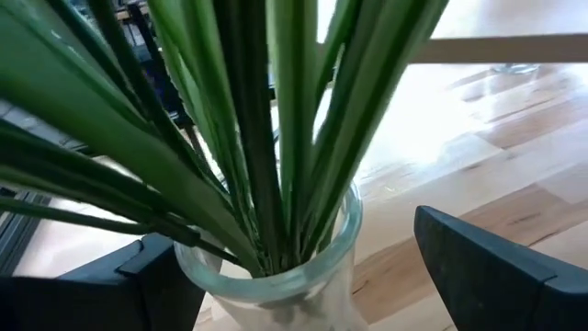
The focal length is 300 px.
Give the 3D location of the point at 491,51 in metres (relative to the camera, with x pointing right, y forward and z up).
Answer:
(0.084, 0.125, 0.050)

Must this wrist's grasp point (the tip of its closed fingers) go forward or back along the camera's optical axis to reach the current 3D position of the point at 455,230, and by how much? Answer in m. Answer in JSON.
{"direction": "back", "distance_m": 0.025}

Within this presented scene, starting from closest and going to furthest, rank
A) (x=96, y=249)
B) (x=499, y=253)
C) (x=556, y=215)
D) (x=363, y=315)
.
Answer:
(x=499, y=253) → (x=363, y=315) → (x=556, y=215) → (x=96, y=249)

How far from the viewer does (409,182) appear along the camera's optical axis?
0.906 ft

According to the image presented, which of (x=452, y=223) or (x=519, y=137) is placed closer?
(x=452, y=223)

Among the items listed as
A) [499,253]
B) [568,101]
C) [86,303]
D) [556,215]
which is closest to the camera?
[86,303]

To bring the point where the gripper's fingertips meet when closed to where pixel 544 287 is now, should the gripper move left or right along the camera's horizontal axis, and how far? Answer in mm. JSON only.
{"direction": "right", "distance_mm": 39}

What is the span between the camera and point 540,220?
22.0 centimetres

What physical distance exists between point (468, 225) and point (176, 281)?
0.271 ft

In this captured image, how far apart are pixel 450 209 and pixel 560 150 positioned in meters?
0.133

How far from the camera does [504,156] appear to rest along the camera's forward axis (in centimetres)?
28.0

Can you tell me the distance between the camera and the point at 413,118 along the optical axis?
1.184 ft

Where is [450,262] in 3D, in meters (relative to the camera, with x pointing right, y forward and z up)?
(0.045, 0.086, -0.028)

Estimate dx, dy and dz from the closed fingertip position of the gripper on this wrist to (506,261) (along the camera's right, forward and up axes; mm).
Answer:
(38, -43, -2)

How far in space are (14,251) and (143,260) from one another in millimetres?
327

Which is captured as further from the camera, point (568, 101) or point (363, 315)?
point (568, 101)

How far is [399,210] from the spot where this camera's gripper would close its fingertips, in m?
0.163

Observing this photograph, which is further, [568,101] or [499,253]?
[568,101]

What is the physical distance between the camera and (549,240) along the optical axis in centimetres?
20.6

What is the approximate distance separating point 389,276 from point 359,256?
0.082ft

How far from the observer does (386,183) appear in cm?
28.0

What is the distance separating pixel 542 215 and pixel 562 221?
1.2 cm

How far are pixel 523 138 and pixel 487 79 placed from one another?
0.148 meters

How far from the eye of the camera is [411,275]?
0.668ft

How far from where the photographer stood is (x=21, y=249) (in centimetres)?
28.8

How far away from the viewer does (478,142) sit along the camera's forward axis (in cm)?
30.4

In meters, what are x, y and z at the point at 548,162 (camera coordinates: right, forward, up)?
(0.227, 0.265, 0.005)
